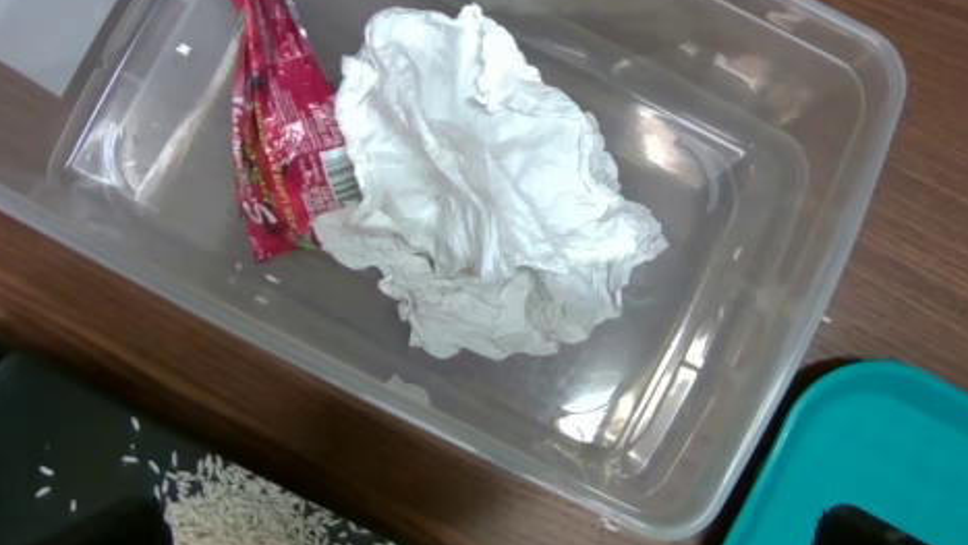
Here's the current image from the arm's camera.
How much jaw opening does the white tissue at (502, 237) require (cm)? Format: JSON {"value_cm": 11.5}
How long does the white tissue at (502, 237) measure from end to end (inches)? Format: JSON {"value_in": 6.4}
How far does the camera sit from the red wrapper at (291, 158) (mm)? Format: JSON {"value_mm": 297}
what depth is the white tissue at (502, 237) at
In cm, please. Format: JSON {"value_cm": 28.7}
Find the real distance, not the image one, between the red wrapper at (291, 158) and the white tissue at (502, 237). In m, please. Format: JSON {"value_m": 0.100}
